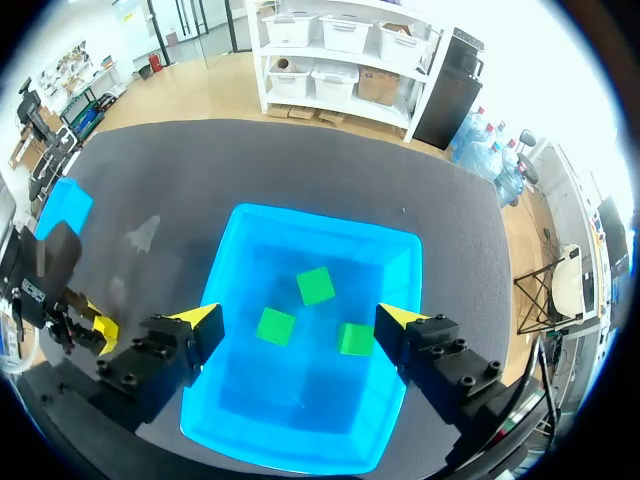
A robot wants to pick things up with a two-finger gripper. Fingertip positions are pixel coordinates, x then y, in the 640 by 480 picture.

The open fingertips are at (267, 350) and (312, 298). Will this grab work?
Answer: No

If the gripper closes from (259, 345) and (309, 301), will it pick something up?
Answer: No

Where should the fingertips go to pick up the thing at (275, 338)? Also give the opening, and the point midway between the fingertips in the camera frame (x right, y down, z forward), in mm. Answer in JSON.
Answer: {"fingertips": [[254, 317], [303, 334]], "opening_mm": 51, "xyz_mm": [-28, 91, 191]}

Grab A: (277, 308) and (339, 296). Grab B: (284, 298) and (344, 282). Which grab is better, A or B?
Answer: B

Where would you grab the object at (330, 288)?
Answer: [[290, 296], [338, 281]]

